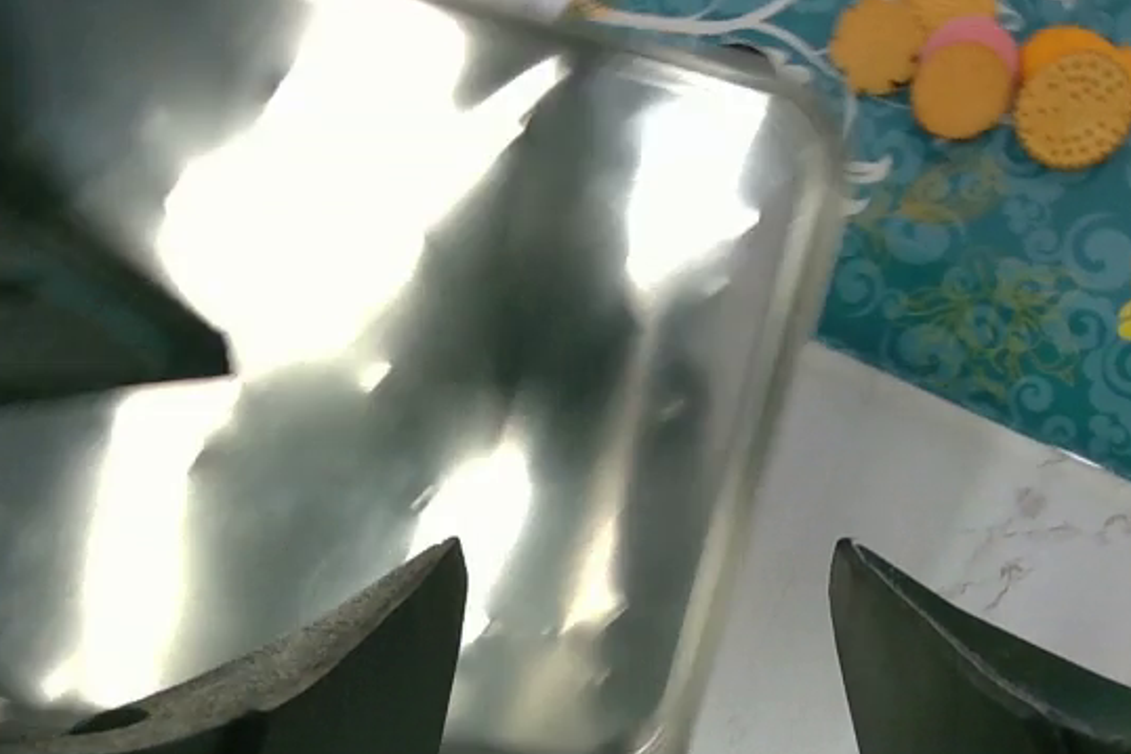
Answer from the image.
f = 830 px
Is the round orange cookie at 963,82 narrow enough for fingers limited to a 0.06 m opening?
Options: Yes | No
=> Yes
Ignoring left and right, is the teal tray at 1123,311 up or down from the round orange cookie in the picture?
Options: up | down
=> down
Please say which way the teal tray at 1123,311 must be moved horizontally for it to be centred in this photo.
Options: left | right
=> left
